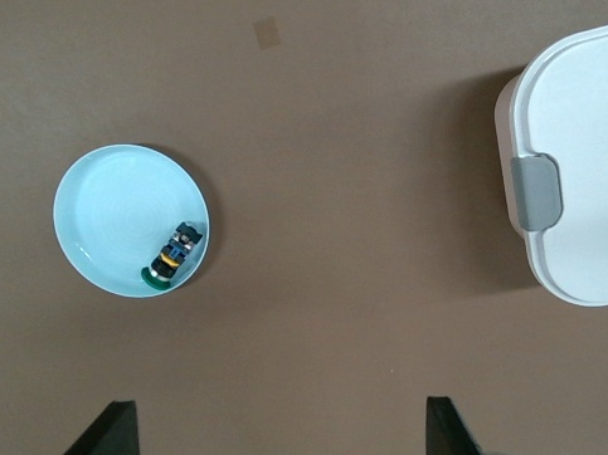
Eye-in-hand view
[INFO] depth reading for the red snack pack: Red snack pack not found
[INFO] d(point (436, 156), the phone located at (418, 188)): No phone visible
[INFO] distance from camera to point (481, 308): 0.594 m
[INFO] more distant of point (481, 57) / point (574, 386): Point (574, 386)
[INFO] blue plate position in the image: (112, 211)
